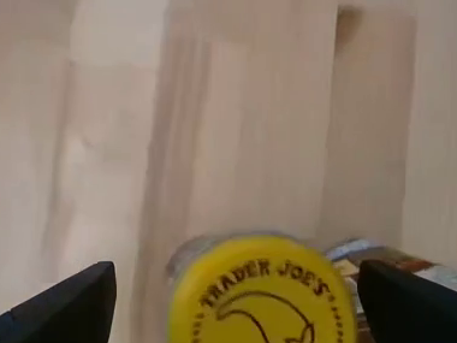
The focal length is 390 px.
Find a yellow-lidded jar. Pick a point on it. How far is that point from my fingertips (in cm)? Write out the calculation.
Where the fingertips would meet: at (232, 282), depth ≈ 11.0 cm
Yellow-lidded jar: at (262, 331), depth ≈ 9.4 cm
Ahead = object depth - fingertip depth = 9.4 - 11.0 = -1.6 cm
Right of the fingertips ≈ 0.6 cm
Down from the fingertips ≈ 0.9 cm
Distance = sqrt(ahead^2 + right^2 + down^2) = sqrt((-1.6)^2 + 0.6^2 + 0.9^2) = 1.9 cm
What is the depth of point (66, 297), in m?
0.081
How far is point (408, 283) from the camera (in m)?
0.087
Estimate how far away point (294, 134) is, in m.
0.209
